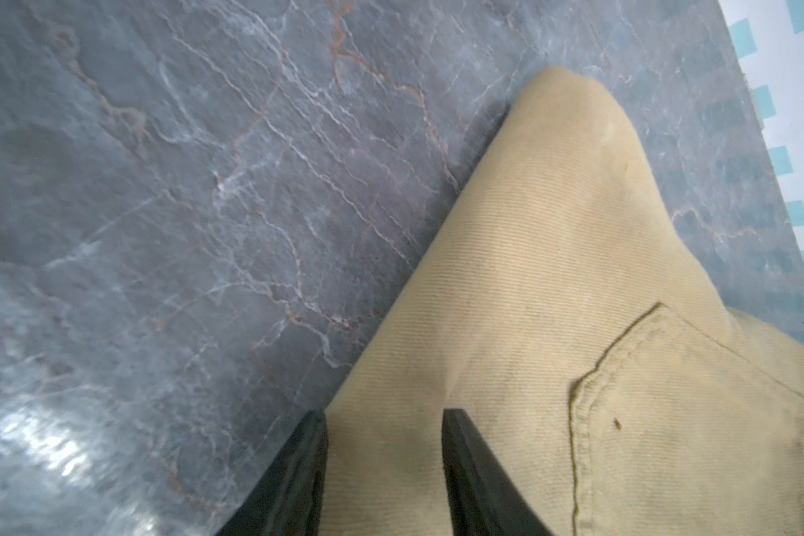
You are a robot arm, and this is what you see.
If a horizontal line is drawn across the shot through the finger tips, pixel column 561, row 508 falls below it.
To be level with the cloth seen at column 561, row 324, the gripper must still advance 4 cm.
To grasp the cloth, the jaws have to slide right.
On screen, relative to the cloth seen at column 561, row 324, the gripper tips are lower.
